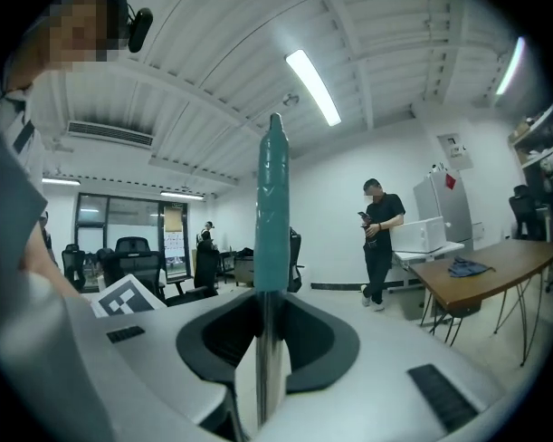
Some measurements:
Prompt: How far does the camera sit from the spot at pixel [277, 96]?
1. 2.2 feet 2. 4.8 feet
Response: 2.

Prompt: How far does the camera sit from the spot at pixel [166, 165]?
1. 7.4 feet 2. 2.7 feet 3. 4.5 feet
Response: 1.

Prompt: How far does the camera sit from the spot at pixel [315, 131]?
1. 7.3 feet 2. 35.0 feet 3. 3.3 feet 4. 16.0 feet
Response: 1.

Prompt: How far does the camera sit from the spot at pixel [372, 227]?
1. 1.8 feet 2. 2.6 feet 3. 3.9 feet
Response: 3.

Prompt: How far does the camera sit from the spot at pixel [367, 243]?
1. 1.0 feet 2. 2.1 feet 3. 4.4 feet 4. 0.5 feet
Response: 3.

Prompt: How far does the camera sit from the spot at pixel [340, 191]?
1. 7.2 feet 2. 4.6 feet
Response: 1.

